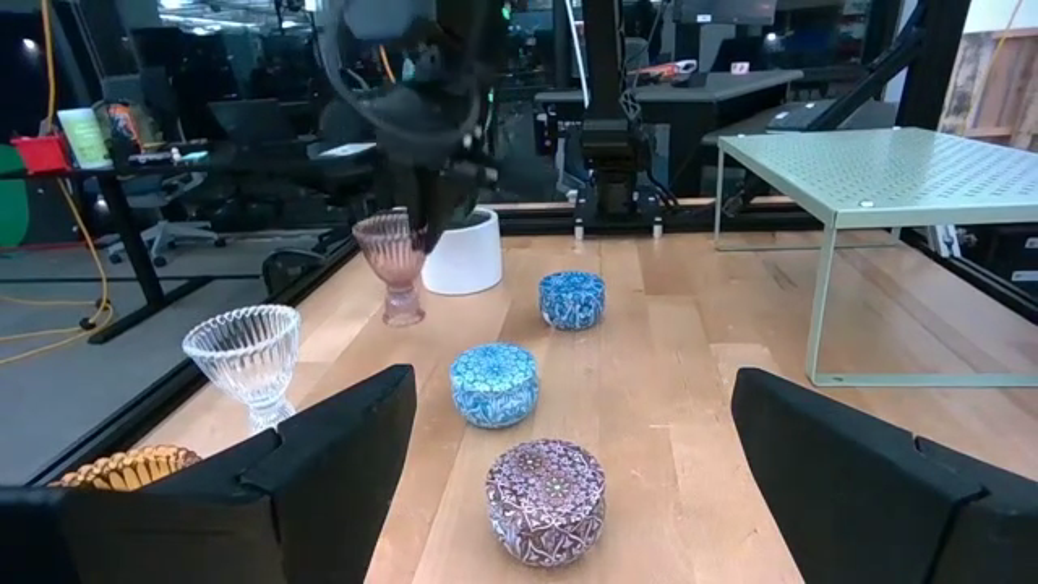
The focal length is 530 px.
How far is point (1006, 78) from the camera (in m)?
3.434
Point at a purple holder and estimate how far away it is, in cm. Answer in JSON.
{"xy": [545, 477], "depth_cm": 27.5}
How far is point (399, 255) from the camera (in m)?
0.454
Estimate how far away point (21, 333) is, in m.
2.522
